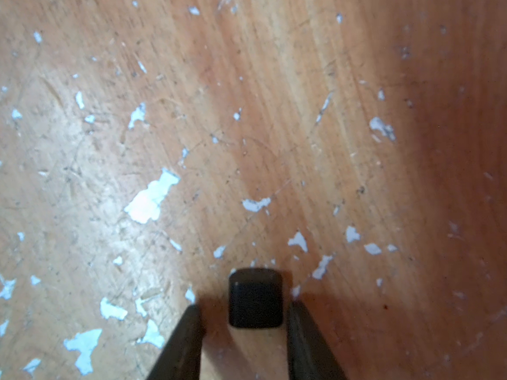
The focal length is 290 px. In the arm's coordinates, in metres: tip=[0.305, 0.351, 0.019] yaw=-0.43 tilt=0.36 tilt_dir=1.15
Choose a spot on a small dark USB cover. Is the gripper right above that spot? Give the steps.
Small dark USB cover: pixel (255, 298)
Where the gripper would land: (248, 320)
Offset right in the picture ~ 0.003 m
Offset up in the picture ~ 0.008 m
Picture right, in the arm's axes = (cos(yaw), sin(yaw)) = (cos(-0.43), sin(-0.43)) = (0.909, -0.417)
Picture up, in the arm's axes = (-sin(yaw), cos(yaw)) = (0.417, 0.909)
Move = offset right * picture right + offset up * picture up = 0.003 * (0.909, -0.417) + 0.008 * (0.417, 0.909) = (0.006, 0.006) m
New position = tip + move = (0.305, 0.351) + (0.006, 0.006) = (0.311, 0.357) m
Length of the move = sqrt(0.006**2 + 0.006**2) = 0.008 m
Lined up (within 0.02 m)? 0.008 < 0.02, so yes
